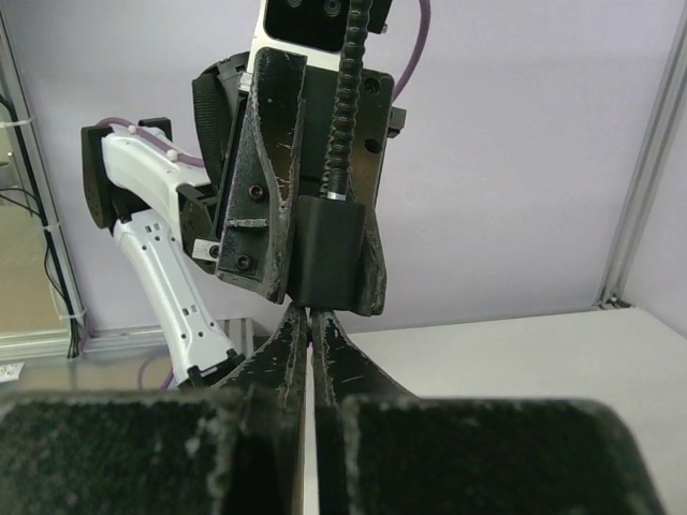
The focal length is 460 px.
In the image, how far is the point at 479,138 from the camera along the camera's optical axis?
0.779 metres

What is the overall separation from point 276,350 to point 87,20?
676 mm

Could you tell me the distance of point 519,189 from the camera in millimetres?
838

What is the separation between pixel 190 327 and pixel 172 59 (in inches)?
15.32

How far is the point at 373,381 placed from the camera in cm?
8.5

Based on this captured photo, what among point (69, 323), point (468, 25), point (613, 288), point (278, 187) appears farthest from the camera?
point (613, 288)

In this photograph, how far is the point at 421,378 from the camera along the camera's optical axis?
2.333 feet

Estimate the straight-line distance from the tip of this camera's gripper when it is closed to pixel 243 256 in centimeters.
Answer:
5.1

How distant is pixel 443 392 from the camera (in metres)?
0.690

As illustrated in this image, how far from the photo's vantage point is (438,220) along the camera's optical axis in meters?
0.834

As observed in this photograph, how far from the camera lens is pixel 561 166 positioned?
2.737 ft

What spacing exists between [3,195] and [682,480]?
3.130 feet

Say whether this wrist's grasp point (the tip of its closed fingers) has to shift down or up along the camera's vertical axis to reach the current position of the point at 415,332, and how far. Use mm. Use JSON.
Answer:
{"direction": "down", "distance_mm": 112}

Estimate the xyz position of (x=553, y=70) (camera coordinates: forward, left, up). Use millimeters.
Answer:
(752, -331, 297)

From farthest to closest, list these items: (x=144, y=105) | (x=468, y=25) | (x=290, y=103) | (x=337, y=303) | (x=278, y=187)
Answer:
(x=468, y=25)
(x=144, y=105)
(x=290, y=103)
(x=278, y=187)
(x=337, y=303)

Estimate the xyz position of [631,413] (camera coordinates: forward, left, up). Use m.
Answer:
(0.662, -0.398, -0.216)

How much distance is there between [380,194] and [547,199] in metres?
0.314

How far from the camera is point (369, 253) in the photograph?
5.20 inches

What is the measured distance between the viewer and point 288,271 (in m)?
0.127

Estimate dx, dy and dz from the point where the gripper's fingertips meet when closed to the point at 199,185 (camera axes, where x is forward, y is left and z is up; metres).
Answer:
(0.210, 0.104, 0.075)

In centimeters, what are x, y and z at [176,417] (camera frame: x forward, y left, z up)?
(3.3, 1.2, -1.2)

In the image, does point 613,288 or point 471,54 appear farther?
point 613,288

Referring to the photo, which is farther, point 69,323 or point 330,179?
point 69,323

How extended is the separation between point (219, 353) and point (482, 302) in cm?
60.0

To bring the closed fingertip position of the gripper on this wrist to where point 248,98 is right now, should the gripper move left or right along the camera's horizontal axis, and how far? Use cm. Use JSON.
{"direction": "left", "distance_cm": 2.9}

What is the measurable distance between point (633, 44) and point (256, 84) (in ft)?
2.640

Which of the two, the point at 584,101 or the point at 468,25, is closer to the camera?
the point at 468,25
